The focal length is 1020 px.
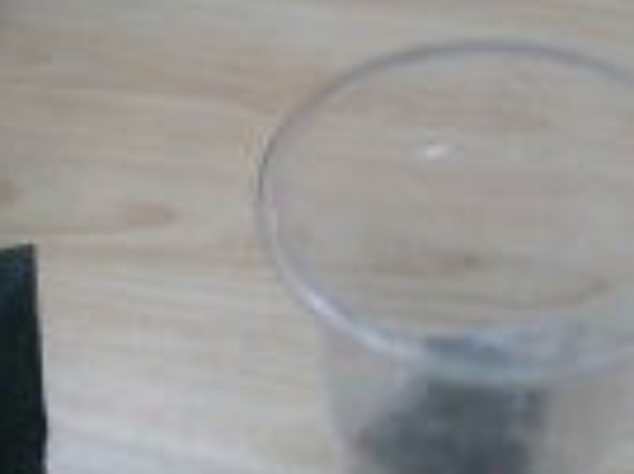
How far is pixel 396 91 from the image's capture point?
178mm

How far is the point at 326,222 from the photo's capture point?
6.66 inches

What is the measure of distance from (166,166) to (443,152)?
0.132 metres

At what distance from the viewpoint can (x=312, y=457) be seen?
0.230 metres

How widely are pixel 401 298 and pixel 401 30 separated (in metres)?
0.181

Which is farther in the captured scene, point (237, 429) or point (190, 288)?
point (190, 288)

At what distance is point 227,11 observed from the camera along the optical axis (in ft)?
1.158

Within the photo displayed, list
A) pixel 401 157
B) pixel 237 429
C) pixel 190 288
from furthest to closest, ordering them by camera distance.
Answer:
pixel 190 288 → pixel 237 429 → pixel 401 157

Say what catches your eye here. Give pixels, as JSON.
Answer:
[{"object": "clear plastic cup", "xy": [486, 335]}]

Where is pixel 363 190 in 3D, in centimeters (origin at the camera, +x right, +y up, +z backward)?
(0.8, 0.8, -17.7)

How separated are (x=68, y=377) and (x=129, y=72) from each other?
122 mm

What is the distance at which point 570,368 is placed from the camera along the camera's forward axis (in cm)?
13.2

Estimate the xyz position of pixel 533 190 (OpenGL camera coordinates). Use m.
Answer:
(0.037, 0.008, -0.182)

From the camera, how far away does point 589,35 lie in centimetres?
33.2

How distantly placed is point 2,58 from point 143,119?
0.208 ft

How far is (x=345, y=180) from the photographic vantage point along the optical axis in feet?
0.570

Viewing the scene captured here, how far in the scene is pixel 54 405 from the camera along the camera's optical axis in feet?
0.796
